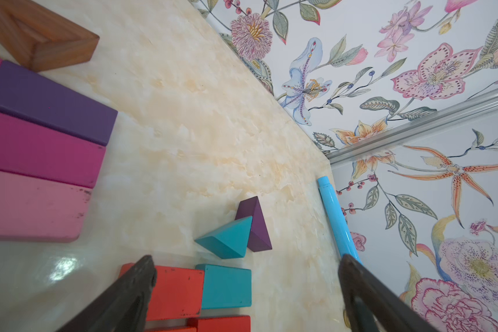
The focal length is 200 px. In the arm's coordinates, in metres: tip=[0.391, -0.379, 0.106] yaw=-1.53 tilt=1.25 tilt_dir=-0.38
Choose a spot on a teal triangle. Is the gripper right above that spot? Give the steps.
Teal triangle: at (226, 240)
Where the gripper would land: (161, 275)
Offset right in the picture ≈ 0.046 m
Offset up in the picture ≈ 0.026 m
Picture right, in the arm's axes = (cos(yaw), sin(yaw)) = (cos(-1.53), sin(-1.53)) = (0.041, -0.999)
Picture up, in the arm's axes = (-sin(yaw), cos(yaw)) = (0.999, 0.041)
Move = offset right · picture right + offset up · picture up = 0.046 · (0.041, -0.999) + 0.026 · (0.999, 0.041) = (0.028, -0.045) m
New position = tip + move = (0.391, -0.379) + (0.028, -0.045) = (0.419, -0.424) m
Distance to move = √(0.028² + (-0.045)²) = 0.053 m
Lined up (within 0.02 m)? 0.053 ≥ 0.02, so no
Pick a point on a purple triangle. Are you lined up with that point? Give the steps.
Purple triangle: at (249, 206)
Where the gripper would land: (161, 275)
Offset right in the picture ≈ 0.088 m
Offset up in the picture ≈ 0.067 m
Picture right, in the arm's axes = (cos(yaw), sin(yaw)) = (cos(-1.53), sin(-1.53)) = (0.041, -0.999)
Picture up, in the arm's axes = (-sin(yaw), cos(yaw)) = (0.999, 0.041)
Move = offset right · picture right + offset up · picture up = 0.088 · (0.041, -0.999) + 0.067 · (0.999, 0.041) = (0.071, -0.085) m
New position = tip + move = (0.391, -0.379) + (0.071, -0.085) = (0.462, -0.464) m
Distance to move = √(0.071² + (-0.085)²) = 0.111 m
Lined up (within 0.02 m)? 0.111 ≥ 0.02, so no
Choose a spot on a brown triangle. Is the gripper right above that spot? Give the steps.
Brown triangle: at (46, 42)
Where the gripper would land: (161, 275)
Offset right in the picture ≈ -0.112 m
Offset up in the picture ≈ 0.111 m
Picture right, in the arm's axes = (cos(yaw), sin(yaw)) = (cos(-1.53), sin(-1.53)) = (0.041, -0.999)
Picture up, in the arm's axes = (-sin(yaw), cos(yaw)) = (0.999, 0.041)
Move = offset right · picture right + offset up · picture up = -0.112 · (0.041, -0.999) + 0.111 · (0.999, 0.041) = (0.106, 0.116) m
New position = tip + move = (0.391, -0.379) + (0.106, 0.116) = (0.497, -0.263) m
Distance to move = √(0.106² + 0.116²) = 0.157 m
Lined up (within 0.02 m)? 0.157 ≥ 0.02, so no
